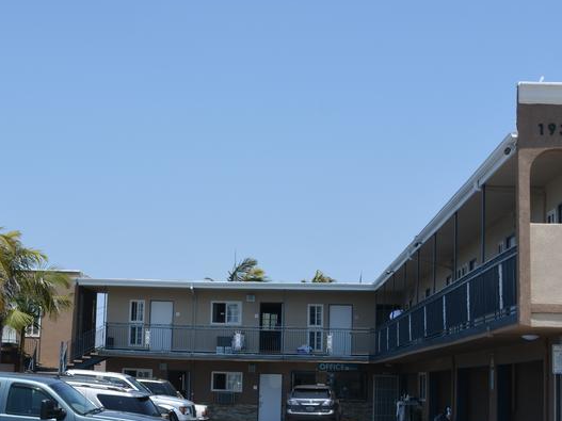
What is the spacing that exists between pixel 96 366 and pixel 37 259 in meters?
12.3

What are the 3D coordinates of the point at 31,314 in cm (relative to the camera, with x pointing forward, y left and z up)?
(3593, 815, -342)

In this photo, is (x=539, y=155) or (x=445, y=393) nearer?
(x=539, y=155)

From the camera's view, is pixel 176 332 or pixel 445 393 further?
pixel 176 332

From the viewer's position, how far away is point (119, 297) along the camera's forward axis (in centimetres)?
4360

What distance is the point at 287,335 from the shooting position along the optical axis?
139 feet

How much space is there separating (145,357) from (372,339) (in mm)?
8638

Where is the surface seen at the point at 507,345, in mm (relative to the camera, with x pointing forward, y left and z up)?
(23835, -4755, -2862)

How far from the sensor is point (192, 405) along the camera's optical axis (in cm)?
3344

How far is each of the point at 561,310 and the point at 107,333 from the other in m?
27.4

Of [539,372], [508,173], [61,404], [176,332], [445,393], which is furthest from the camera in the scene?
[176,332]

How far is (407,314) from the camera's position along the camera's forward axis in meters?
31.3

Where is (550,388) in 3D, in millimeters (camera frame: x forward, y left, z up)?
(20880, -4963, -3289)

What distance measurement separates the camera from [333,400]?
36714 mm

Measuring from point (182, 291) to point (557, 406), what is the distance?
24846 millimetres

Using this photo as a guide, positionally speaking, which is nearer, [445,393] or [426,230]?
[426,230]

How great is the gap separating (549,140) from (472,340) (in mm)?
5634

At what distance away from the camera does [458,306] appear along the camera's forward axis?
23.1 metres

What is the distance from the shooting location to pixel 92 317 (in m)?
45.5

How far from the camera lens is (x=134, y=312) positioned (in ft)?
143

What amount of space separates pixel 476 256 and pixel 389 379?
13.8 m

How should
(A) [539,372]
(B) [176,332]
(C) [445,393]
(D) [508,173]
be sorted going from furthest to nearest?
1. (B) [176,332]
2. (C) [445,393]
3. (A) [539,372]
4. (D) [508,173]

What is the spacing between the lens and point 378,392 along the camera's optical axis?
42414 millimetres
